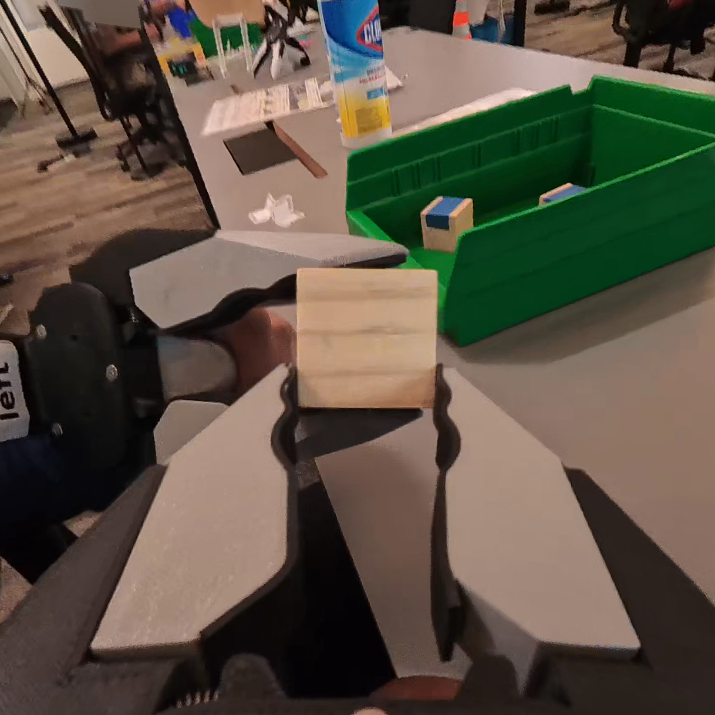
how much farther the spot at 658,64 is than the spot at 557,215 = 301cm
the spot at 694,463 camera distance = 27cm
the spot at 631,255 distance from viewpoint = 39cm
